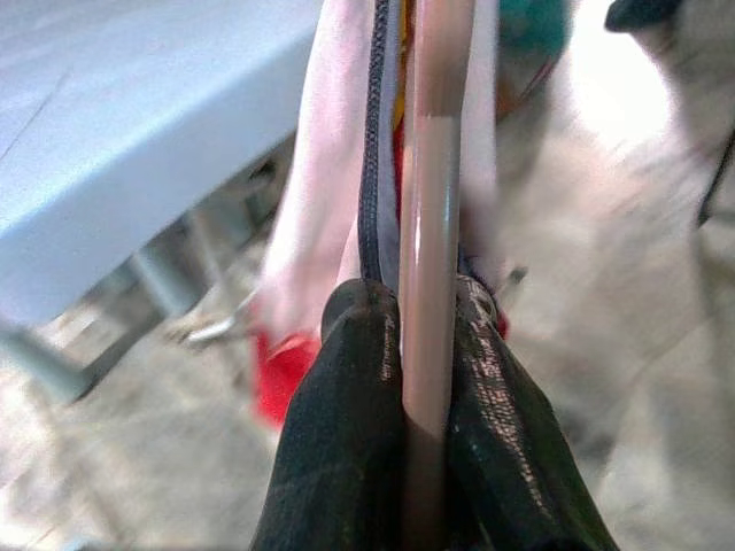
Quick one: depth of pixel (x=178, y=29)?
Answer: 32.2 centimetres
So how far is pixel (x=49, y=177) from pixel (x=679, y=365)?
Answer: 93.7 centimetres
Distance of pixel (x=35, y=431) relative to pixel (x=190, y=347)?
Answer: 35.7 centimetres
What's the depth of pixel (x=679, y=365) in this frame?
Answer: 81.3 centimetres
